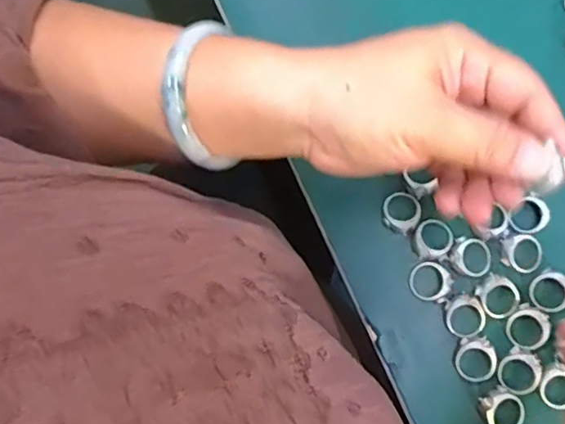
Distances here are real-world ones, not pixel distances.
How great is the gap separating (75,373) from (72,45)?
0.158 metres

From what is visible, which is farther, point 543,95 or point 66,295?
point 543,95

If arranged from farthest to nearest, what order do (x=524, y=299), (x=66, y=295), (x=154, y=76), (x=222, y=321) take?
(x=524, y=299) > (x=154, y=76) > (x=222, y=321) > (x=66, y=295)

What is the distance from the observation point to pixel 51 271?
0.177 metres

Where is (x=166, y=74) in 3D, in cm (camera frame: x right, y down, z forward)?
(-4.9, -6.1, 24.8)

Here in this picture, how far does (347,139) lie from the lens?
8.63 inches

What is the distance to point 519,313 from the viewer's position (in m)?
0.294

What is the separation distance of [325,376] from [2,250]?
0.129 m

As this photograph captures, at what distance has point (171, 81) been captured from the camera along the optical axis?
0.807 ft

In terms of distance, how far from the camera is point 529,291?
0.971 ft

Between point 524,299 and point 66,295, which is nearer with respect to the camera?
point 66,295

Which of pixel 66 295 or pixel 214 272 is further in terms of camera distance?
pixel 214 272

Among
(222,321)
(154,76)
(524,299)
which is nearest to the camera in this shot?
(222,321)

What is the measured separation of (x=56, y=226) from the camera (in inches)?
7.47

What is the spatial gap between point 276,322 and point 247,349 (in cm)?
2.2

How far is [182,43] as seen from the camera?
0.250m

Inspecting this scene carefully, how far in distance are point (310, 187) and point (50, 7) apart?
162 millimetres

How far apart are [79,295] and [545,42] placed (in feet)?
0.962

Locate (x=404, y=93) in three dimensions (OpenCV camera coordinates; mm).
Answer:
(48, -46, 208)

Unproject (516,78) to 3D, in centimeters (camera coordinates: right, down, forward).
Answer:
(9.6, -5.4, 21.3)

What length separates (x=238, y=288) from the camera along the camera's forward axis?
215mm

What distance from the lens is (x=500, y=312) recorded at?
0.301m

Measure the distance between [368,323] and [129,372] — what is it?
16.6 centimetres
